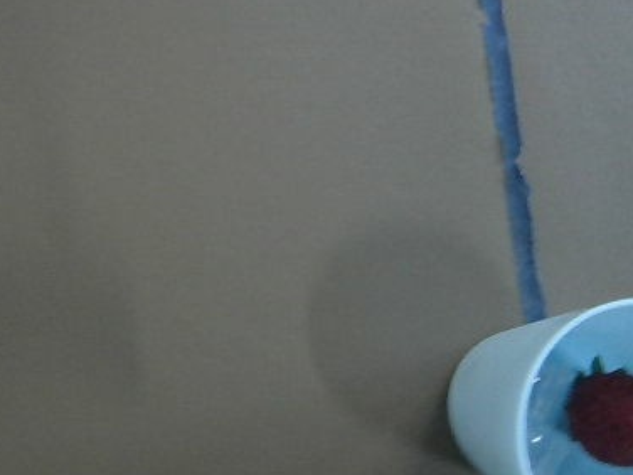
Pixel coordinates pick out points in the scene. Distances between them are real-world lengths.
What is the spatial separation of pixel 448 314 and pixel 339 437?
6.1 centimetres

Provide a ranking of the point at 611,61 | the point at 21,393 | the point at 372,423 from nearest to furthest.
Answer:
the point at 21,393 → the point at 372,423 → the point at 611,61

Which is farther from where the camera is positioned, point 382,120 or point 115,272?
point 382,120

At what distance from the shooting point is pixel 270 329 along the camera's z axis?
0.29m

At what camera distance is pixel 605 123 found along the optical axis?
322 millimetres

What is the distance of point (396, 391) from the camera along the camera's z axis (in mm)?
296

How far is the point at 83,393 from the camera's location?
27.5 cm

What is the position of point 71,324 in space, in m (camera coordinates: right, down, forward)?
(-0.088, 0.032, 0.277)

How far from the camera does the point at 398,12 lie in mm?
311

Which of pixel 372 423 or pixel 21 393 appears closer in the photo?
pixel 21 393

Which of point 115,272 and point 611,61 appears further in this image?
point 611,61

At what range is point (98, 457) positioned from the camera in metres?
0.27

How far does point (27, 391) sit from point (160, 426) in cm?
4.9

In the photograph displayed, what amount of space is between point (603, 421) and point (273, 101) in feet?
0.52

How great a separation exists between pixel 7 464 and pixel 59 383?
0.03m

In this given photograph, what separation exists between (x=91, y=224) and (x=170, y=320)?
46 mm

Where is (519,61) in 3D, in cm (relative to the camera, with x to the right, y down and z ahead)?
(7.9, -7.0, 31.8)

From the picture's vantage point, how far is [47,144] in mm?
282

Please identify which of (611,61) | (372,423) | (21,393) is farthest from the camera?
(611,61)

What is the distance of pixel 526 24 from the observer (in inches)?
12.59

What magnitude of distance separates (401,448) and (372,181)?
3.92 inches

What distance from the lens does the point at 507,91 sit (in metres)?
0.32

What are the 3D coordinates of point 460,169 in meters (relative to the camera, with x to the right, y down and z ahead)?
(0.055, -0.026, 0.309)
